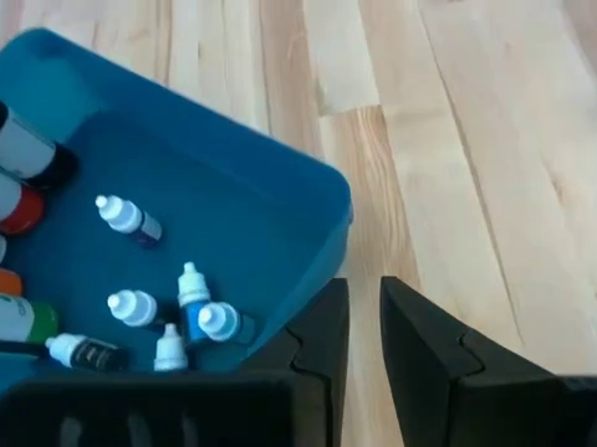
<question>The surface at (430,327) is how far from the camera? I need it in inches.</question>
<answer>Close to 2.9 in.</answer>
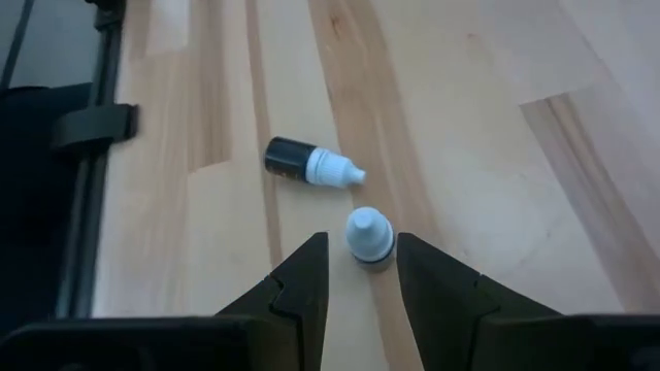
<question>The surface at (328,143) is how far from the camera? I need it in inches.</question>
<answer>Close to 7.0 in.</answer>
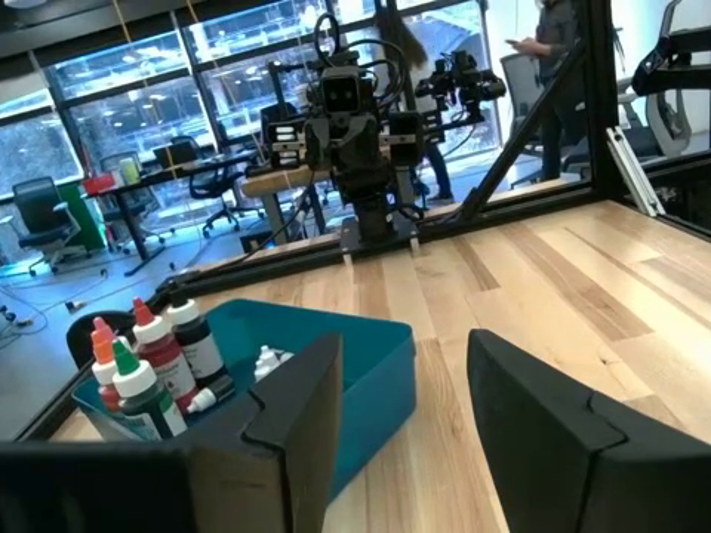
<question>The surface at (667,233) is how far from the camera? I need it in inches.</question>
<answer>Close to 22.4 in.</answer>
